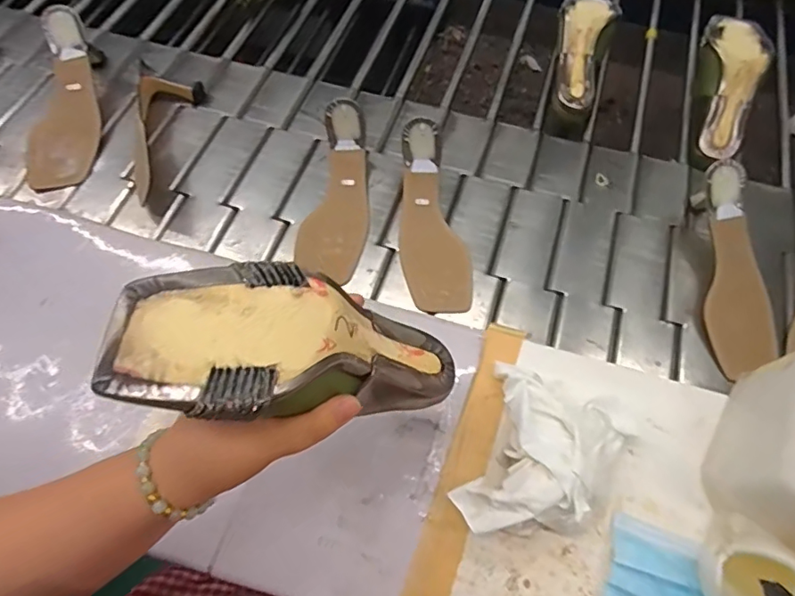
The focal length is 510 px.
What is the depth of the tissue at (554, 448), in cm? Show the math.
Endpoints: (535, 373), (475, 534)
Physical size ≈ 13.3 cm
Size in the image = sqrt((535 - 475)^2 + (534 - 373)^2) = 172 px
Distance = focal length * physical size / size in the image = 510 * 13.3 / 172 = 39.4 cm
